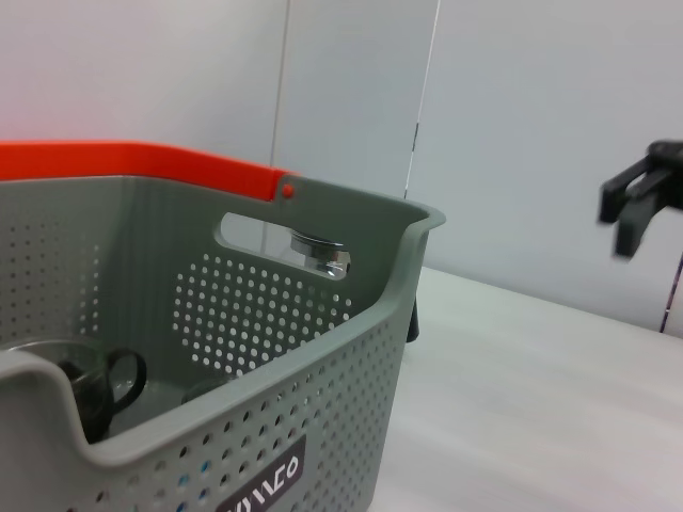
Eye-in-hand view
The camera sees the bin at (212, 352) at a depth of 48.8 cm.
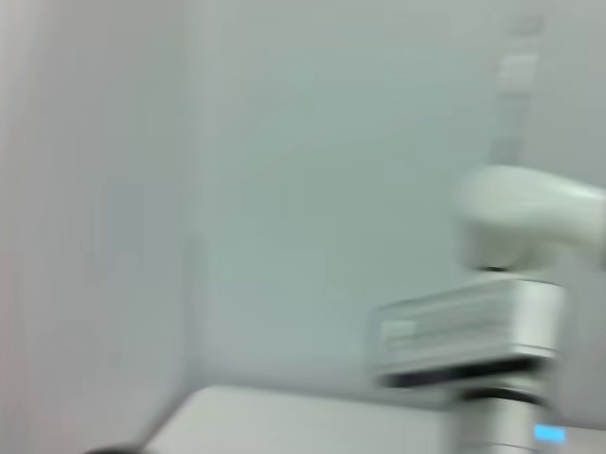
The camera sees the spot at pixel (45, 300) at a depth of 56.1 cm.
